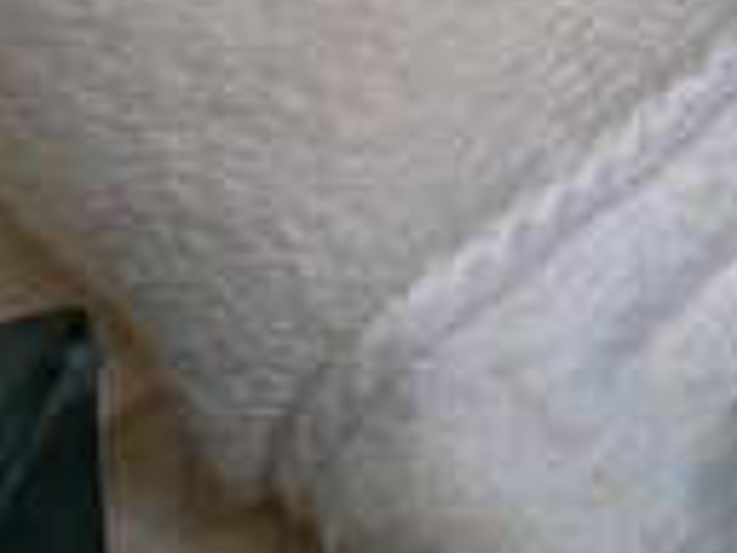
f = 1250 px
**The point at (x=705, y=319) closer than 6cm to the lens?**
no

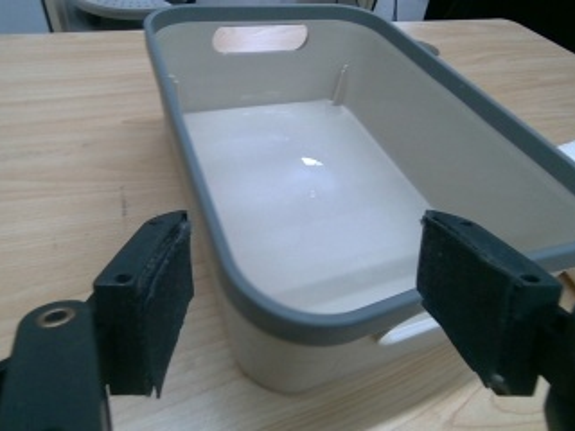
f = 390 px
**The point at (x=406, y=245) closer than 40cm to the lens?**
yes

